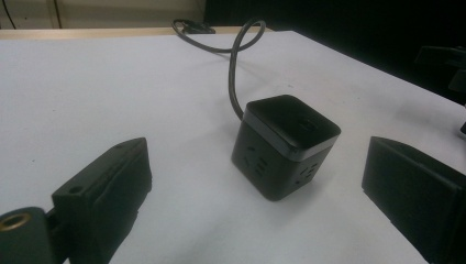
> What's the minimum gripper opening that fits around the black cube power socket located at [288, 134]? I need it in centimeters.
7.4 cm.
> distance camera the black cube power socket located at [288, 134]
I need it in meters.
0.161 m.
